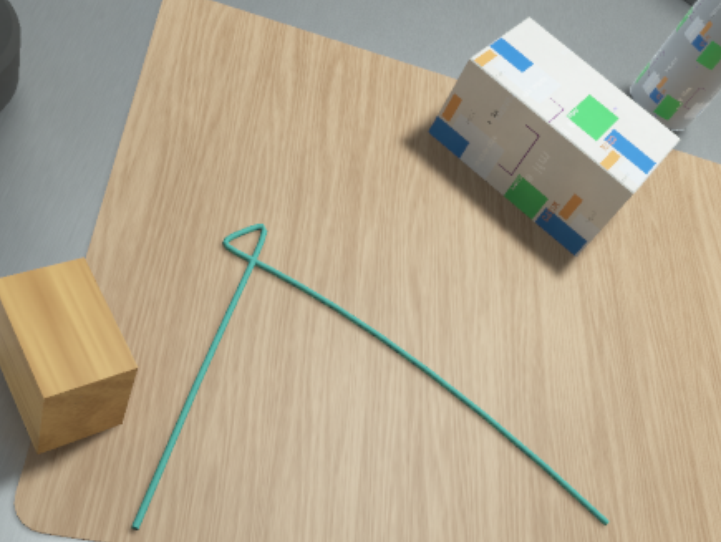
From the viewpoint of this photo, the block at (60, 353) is 0.332 m away.
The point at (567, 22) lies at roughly 0.686 m from the camera.
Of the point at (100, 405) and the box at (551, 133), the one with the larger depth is the box at (551, 133).
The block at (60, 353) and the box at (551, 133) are 0.297 m apart.
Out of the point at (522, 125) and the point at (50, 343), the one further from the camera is the point at (522, 125).
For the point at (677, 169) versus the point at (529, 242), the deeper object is the point at (677, 169).
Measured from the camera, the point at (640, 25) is 0.721 m away.
